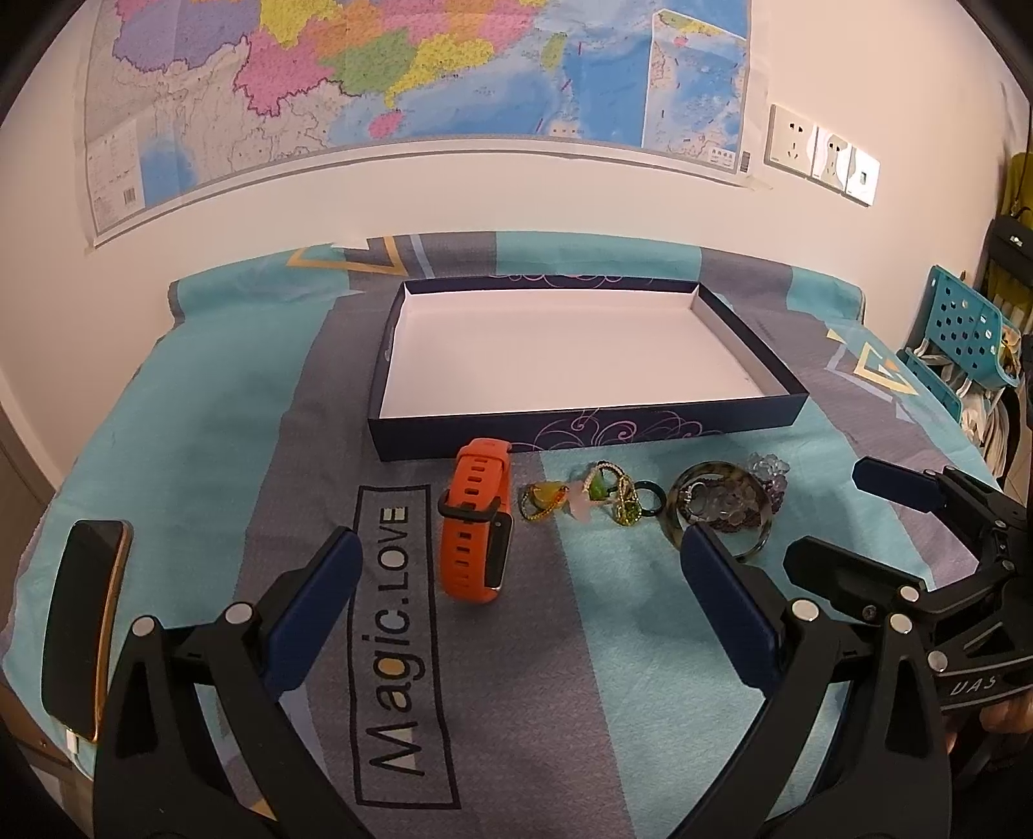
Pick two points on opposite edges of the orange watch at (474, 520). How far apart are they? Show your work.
Real size ≈ 6.4 cm
Endpoints: (473, 439), (477, 603)
Apparent size = √((477 − 473)² + (603 − 439)²) = 164 px
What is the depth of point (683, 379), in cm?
28.7
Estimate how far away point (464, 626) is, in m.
0.151
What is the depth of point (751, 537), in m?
0.185
